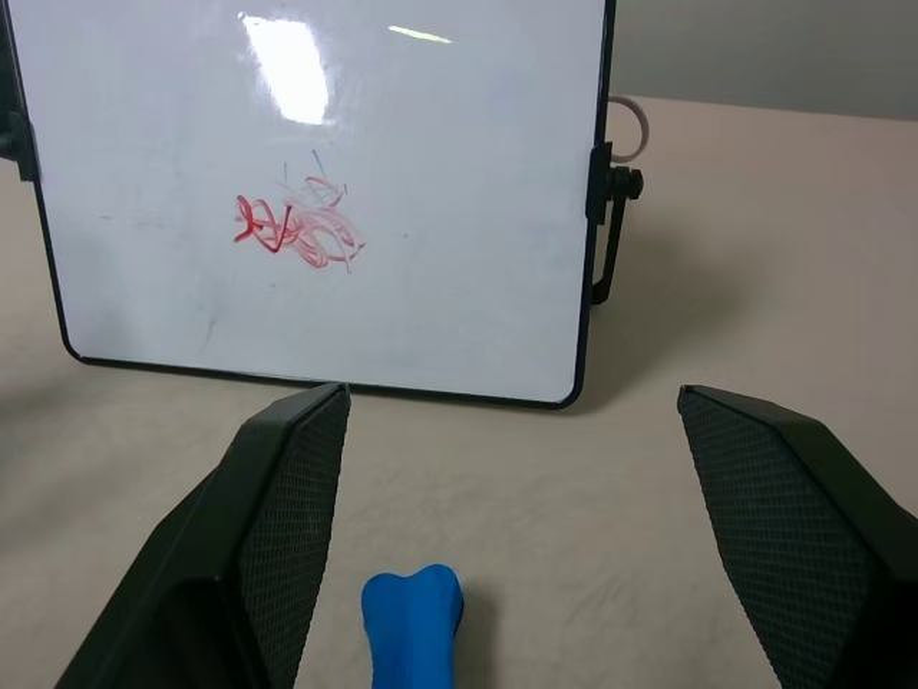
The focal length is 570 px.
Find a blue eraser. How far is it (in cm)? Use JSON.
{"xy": [412, 613], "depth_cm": 19.1}
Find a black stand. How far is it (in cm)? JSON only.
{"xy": [617, 185], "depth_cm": 24.2}
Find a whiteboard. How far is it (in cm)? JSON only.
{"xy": [323, 190], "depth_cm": 26.5}
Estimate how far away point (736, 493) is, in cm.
8.4
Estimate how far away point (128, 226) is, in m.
0.290
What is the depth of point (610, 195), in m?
0.244
